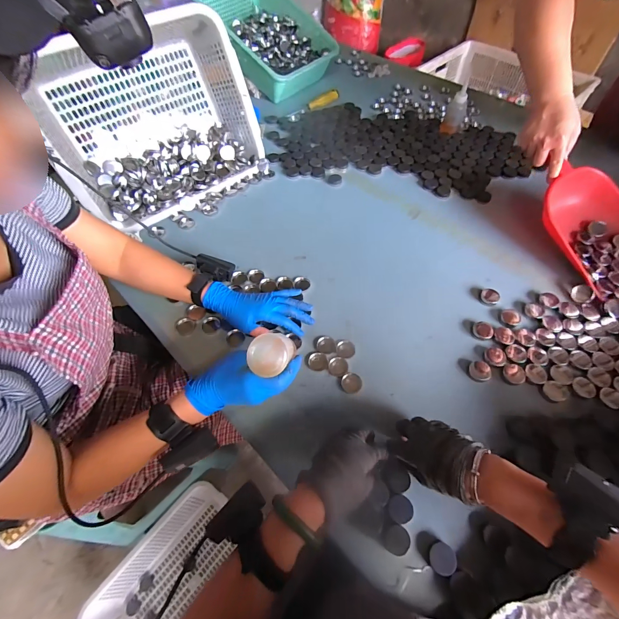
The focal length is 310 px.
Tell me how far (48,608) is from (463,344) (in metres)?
1.294

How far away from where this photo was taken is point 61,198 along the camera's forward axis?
470 mm

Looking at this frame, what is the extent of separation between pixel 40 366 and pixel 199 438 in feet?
0.672

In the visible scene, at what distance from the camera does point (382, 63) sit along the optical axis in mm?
1079

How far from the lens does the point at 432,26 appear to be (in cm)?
195.7

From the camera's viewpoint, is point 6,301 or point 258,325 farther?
point 258,325

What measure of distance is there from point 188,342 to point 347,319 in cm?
29.6

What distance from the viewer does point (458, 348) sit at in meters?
0.555

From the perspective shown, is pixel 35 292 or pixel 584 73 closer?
pixel 35 292

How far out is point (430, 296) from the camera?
614 mm

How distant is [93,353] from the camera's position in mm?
417

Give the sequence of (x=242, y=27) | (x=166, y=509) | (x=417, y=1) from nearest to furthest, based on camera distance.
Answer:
1. (x=166, y=509)
2. (x=242, y=27)
3. (x=417, y=1)

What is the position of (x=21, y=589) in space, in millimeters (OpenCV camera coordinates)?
(-834, 812, 922)

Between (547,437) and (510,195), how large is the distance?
531mm

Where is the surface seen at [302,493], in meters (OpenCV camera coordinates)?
(-0.008, 0.215, 0.366)

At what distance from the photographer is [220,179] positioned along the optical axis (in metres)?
0.797

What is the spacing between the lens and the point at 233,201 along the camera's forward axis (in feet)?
2.554

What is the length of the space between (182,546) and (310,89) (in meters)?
1.488

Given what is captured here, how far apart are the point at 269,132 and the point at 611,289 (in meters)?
0.912

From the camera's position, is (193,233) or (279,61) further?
(279,61)

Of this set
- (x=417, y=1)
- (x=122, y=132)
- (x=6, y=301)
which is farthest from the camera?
(x=417, y=1)

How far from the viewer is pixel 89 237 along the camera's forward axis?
20.08 inches

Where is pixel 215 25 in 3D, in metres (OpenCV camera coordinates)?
(-0.192, -0.582, 0.640)
